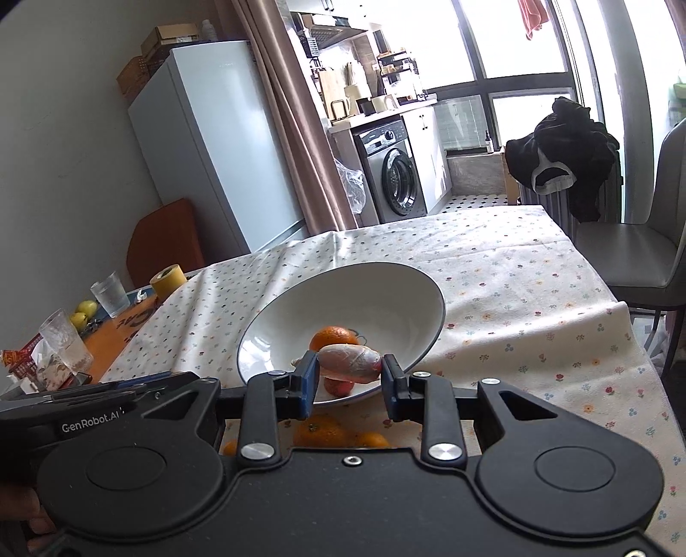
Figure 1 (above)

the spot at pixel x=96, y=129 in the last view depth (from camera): 97.0 cm
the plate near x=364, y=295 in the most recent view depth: 36.5 cm
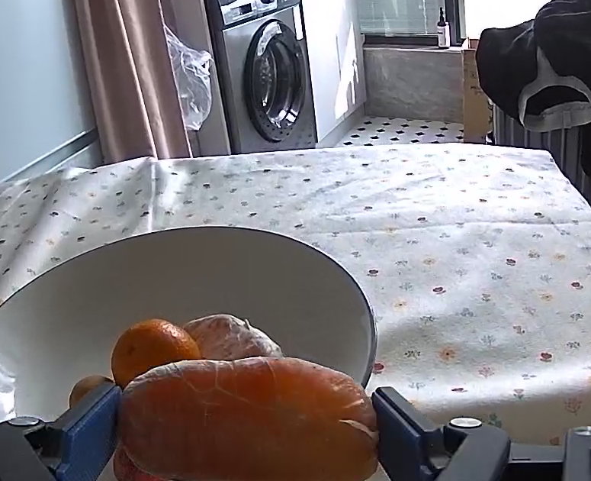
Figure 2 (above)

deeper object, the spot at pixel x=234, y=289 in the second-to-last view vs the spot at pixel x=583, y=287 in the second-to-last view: The spot at pixel x=234, y=289 in the second-to-last view
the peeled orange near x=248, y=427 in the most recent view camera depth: 12.2 cm
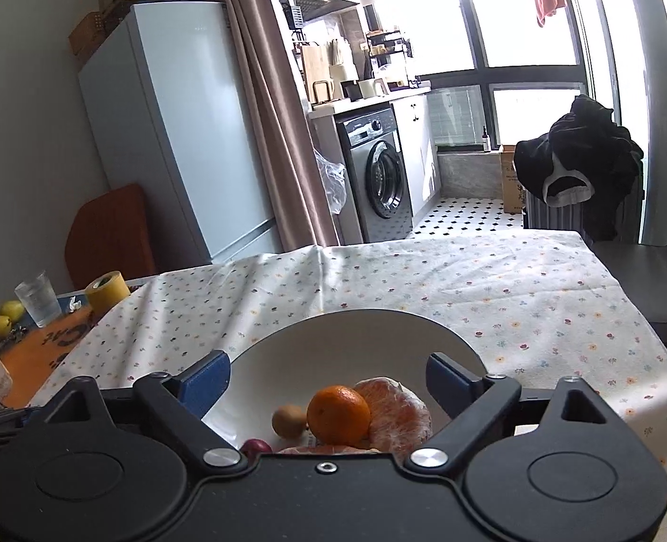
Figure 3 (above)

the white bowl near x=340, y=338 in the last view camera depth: 30.2 cm
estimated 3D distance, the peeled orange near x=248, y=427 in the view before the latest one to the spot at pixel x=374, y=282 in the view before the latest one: 23.2 cm
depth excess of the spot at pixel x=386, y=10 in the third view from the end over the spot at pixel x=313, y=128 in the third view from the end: 73.6 cm
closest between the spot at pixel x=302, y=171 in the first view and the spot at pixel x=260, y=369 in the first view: The spot at pixel x=260, y=369 in the first view
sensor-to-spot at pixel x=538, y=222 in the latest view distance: 106.6 cm
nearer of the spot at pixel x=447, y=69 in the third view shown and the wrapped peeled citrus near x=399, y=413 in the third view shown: The wrapped peeled citrus near x=399, y=413 in the third view shown
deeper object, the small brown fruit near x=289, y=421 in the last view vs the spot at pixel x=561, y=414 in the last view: The small brown fruit near x=289, y=421 in the last view
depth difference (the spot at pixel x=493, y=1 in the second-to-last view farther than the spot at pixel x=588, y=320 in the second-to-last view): 222.9 cm
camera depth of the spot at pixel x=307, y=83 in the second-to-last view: 221.2 cm
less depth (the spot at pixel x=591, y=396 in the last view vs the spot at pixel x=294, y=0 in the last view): The spot at pixel x=591, y=396 in the last view
